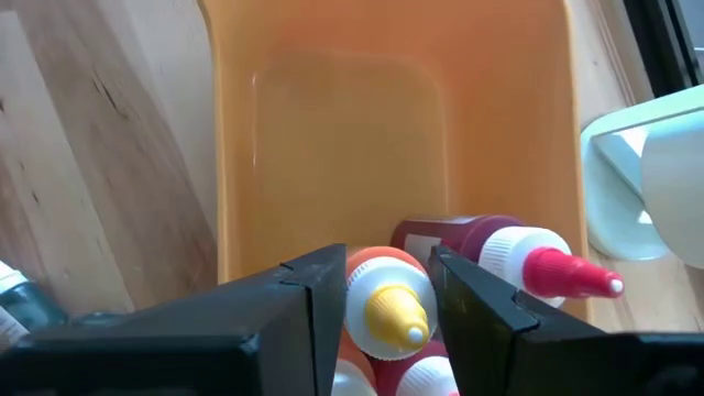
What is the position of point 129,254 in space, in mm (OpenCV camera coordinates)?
(-108, 25, 168)

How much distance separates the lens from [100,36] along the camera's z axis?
169 millimetres

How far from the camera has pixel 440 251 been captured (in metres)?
0.10

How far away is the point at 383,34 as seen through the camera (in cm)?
18.6

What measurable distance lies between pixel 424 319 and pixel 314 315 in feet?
0.10

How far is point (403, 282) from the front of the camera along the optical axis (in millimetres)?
95

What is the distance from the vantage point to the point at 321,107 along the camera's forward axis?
194 mm

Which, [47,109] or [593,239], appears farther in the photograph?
[593,239]

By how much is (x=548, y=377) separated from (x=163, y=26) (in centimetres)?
20.9

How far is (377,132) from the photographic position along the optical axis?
7.96 inches

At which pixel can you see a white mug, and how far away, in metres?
(650, 175), 0.191 metres

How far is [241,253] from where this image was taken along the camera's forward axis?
0.584 feet

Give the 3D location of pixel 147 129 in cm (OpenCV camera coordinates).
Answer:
(-10.2, -3.5, 17.3)

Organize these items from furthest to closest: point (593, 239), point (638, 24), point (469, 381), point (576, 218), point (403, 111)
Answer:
point (638, 24), point (593, 239), point (403, 111), point (576, 218), point (469, 381)

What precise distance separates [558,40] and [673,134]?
9.0 centimetres

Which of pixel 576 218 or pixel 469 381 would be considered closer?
pixel 469 381

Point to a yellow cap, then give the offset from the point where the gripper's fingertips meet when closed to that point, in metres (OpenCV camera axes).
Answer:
(384, 303), offset (-0.004, 0.006, -0.021)

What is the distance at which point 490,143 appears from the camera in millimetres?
187

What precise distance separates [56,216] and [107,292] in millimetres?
41
